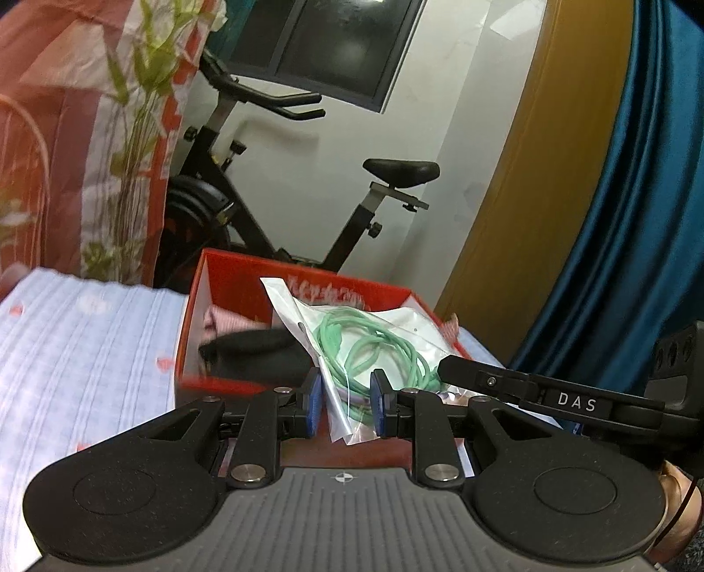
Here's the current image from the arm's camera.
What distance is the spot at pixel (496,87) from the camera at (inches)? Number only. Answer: 32.3
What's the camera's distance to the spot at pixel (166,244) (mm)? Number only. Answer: 1000
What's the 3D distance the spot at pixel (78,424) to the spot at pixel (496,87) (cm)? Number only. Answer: 124.9
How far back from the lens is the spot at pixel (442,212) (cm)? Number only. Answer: 107.6
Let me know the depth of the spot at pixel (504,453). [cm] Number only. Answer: 6.1
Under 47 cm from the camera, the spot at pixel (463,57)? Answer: no
